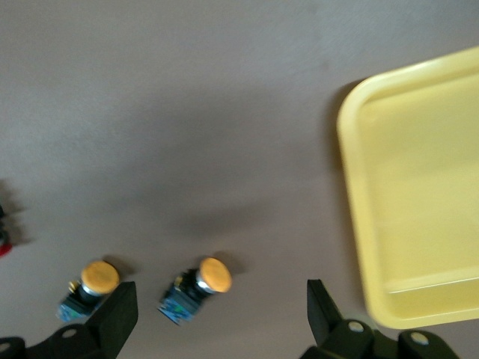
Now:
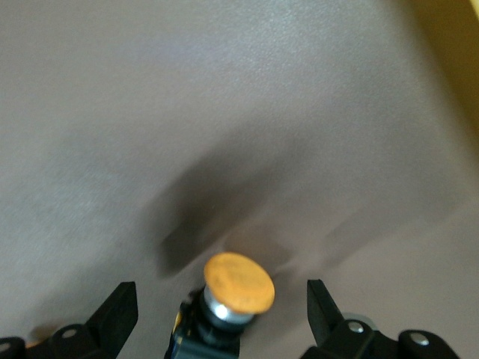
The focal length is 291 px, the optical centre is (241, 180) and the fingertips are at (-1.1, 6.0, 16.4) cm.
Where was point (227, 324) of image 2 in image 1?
[203, 291]
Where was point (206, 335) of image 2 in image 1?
[191, 292]
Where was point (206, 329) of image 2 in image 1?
[192, 289]
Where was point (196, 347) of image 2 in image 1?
[184, 295]
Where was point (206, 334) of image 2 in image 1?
[192, 292]
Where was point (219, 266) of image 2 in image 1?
[208, 265]
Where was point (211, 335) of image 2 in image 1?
[194, 293]
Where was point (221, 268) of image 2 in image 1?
[209, 267]
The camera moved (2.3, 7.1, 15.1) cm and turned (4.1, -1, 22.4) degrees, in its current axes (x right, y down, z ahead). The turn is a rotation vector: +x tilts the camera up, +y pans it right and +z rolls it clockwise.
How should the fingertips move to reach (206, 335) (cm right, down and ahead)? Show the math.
Same point in image 1: (191, 292)
Lens distortion: small
Corrected for the turn = (191, 292) rotated by (-4.1, 1, -22.4) degrees = (246, 326)
Disparity in x = 246 − 206 = 40 px
Pixels from centre = 246 − 241 = 5 px
Depth = (focal length × move right − pixels from centre × move ahead) / disparity = (291 × 2.3 − 5 × 15.1) / 40 = (669.3 − 75.5) / 40 = 593.8 / 40 = 14.8 cm
Right of the camera = (x − centre x) × depth / focal length = (206 − 241) × 14.8 / 291 = -1.8 cm
Down from the camera = (y − centre y) × depth / focal length = (335 − 180) × 14.8 / 291 = 7.9 cm
Offset = (right, down, depth) − fingertips = (-1.8, 7.9, 14.8) − (-1.1, 6.0, 16.4) = (-0.7, 1.9, -1.6) cm
Between the fingers? maybe
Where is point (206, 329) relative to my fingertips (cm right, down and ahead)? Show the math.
Same point in image 1: (192, 289)
Lens distortion: small
Corrected for the turn = (192, 289) rotated by (-4.1, 1, -22.4) degrees = (246, 323)
Disparity in x = 246 − 206 = 40 px
Pixels from centre = 246 − 241 = 5 px
Depth = (focal length × move right − pixels from centre × move ahead) / disparity = (291 × 2.3 − 5 × 15.1) / 40 = (669.3 − 75.5) / 40 = 593.8 / 40 = 14.8 cm
Right of the camera = (x − centre x) × depth / focal length = (206 − 241) × 14.8 / 291 = -1.8 cm
Down from the camera = (y − centre y) × depth / focal length = (329 − 180) × 14.8 / 291 = 7.6 cm
Offset = (right, down, depth) − fingertips = (-1.8, 7.6, 14.8) − (-1.1, 6.0, 16.4) = (-0.7, 1.6, -1.6) cm
Between the fingers? maybe
